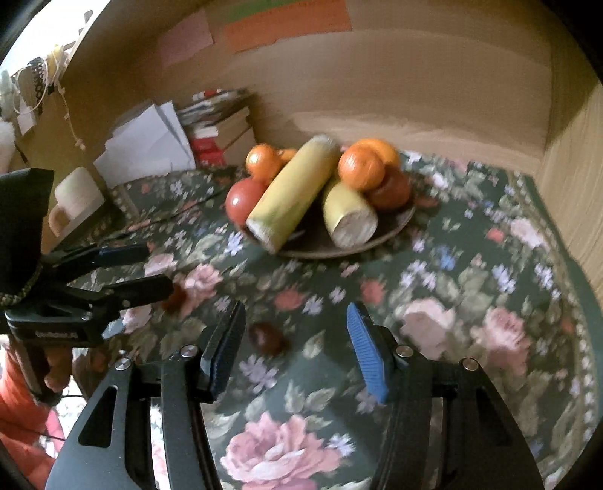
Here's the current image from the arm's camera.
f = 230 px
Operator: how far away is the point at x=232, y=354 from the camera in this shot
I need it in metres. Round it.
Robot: 0.09 metres
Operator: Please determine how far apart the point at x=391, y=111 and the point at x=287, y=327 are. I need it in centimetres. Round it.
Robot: 32 centimetres
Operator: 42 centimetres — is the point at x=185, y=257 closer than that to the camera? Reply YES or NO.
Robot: YES
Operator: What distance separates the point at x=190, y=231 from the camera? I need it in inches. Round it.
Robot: 10 inches
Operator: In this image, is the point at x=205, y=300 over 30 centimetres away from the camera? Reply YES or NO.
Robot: NO
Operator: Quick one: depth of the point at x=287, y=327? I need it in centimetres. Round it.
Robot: 15 centimetres
